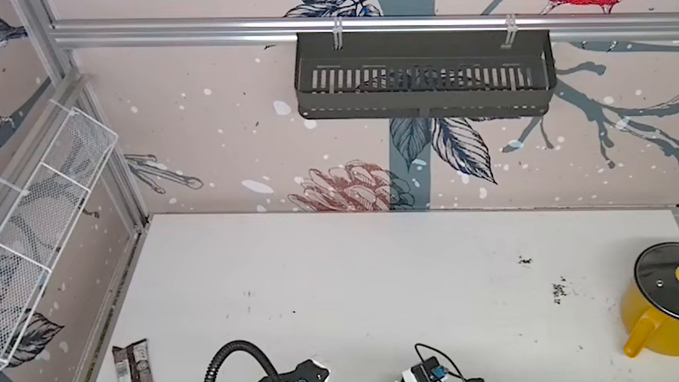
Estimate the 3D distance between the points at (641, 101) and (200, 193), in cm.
89.2
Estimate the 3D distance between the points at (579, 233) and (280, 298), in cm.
62.8
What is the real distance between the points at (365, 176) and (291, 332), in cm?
36.7
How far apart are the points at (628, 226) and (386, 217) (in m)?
0.512
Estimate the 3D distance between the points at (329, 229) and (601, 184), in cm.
58.5
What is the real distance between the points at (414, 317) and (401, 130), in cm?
36.3
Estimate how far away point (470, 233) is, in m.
1.225
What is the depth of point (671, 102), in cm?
107.6
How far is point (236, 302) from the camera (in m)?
1.091
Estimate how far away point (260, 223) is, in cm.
126.4
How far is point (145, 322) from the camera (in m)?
1.072
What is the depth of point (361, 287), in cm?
111.2
